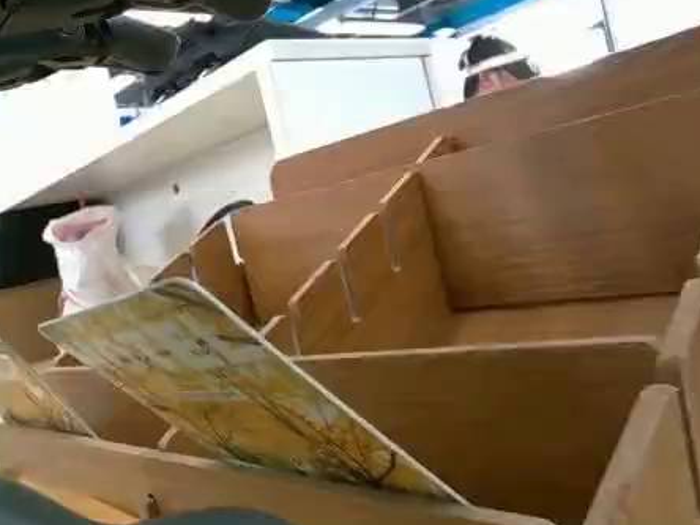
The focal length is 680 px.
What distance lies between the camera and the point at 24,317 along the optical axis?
2.990ft

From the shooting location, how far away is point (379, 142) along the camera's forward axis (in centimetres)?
25.1

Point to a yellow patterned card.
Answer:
(223, 391)

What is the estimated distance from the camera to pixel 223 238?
0.26 meters

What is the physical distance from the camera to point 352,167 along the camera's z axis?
259 millimetres
